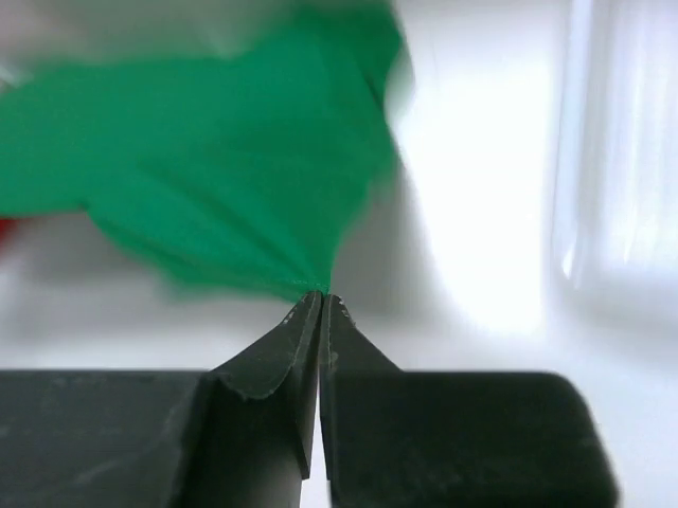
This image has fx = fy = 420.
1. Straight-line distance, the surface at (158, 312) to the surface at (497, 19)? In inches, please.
About 19.6 inches
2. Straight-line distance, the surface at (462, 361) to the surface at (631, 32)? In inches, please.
About 13.4 inches
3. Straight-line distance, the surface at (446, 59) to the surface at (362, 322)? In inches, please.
About 11.6 inches
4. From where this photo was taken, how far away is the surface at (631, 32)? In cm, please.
About 37.8 centimeters
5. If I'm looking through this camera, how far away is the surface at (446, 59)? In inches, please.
About 17.4 inches
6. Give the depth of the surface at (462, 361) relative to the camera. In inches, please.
About 14.1 inches
